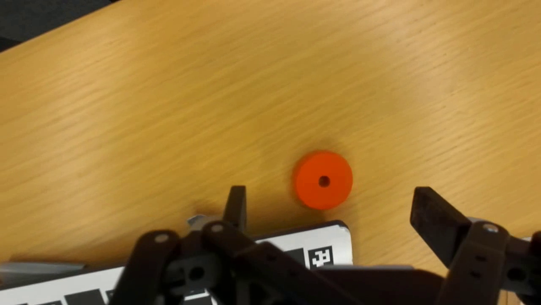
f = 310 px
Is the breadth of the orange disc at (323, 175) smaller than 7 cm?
yes
